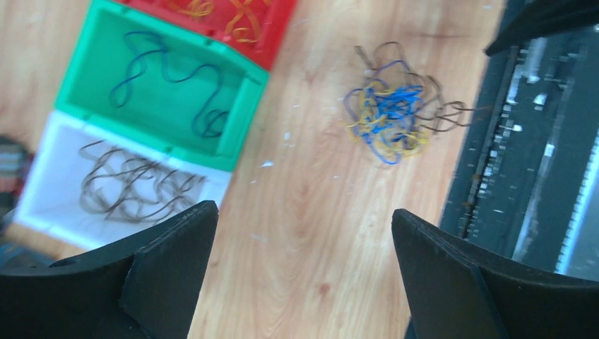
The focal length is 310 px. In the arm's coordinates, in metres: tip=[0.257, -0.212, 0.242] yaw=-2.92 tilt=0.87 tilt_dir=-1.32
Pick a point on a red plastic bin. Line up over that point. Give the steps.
Red plastic bin: pixel (242, 22)
Spot straight below the gripper: (310, 187)
Offset right in the picture ≈ -0.084 m
Offset up in the picture ≈ 0.194 m
Picture right, in the arm's axes = (cos(yaw), sin(yaw)) = (cos(-2.92), sin(-2.92)) = (-0.976, -0.220)
Picture up, in the arm's axes = (-sin(yaw), cos(yaw)) = (0.220, -0.976)
Move = offset right · picture right + offset up · picture up = -0.084 · (-0.976, -0.220) + 0.194 · (0.220, -0.976) = (0.125, -0.171) m
Target = tip + move = (0.257, -0.212) + (0.125, -0.171) = (0.382, -0.383) m
Distance to move = √(0.125² + (-0.171)²) = 0.212 m
Lined up before the move (within 0.02 m)? 0.212 ≥ 0.02, so no
